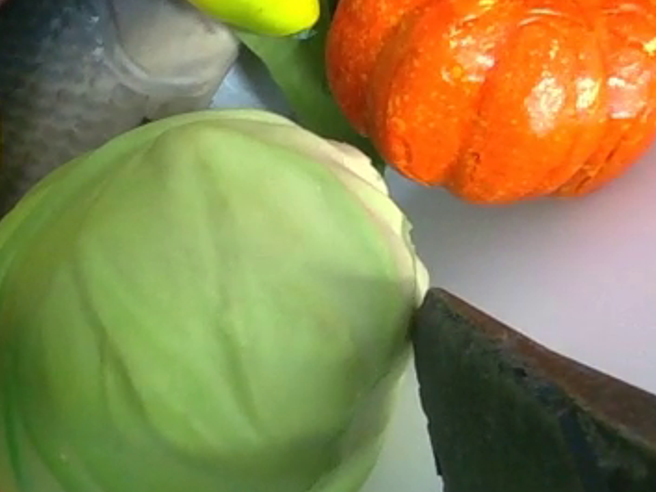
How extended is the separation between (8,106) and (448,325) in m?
0.113

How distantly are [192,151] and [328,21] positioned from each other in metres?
0.068

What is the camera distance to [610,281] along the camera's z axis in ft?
0.573

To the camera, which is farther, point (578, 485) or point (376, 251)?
point (376, 251)

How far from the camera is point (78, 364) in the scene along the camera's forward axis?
0.431ft

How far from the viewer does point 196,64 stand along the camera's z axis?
184 millimetres

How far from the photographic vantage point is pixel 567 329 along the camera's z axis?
0.565ft

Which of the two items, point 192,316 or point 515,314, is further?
point 515,314

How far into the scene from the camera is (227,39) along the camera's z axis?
0.186m

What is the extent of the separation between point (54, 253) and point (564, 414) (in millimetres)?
88

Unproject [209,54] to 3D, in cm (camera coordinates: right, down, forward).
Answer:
(-2.8, -4.5, 18.4)

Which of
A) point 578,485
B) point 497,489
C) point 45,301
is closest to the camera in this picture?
point 578,485

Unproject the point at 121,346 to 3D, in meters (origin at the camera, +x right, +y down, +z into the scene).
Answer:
(-0.034, 0.016, 0.129)

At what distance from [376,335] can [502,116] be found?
0.171 feet

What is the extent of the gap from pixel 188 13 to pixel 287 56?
0.096ft

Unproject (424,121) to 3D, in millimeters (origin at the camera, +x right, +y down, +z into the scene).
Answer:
(19, -25, 166)

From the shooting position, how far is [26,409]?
13.6cm

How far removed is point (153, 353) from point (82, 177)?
4.2 cm

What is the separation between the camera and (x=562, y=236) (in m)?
0.191

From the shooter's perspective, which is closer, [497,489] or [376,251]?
[497,489]

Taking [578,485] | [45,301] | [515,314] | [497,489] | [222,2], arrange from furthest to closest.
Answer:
1. [515,314]
2. [222,2]
3. [45,301]
4. [497,489]
5. [578,485]

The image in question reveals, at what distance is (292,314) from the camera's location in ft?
0.439

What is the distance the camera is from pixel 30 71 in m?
0.177
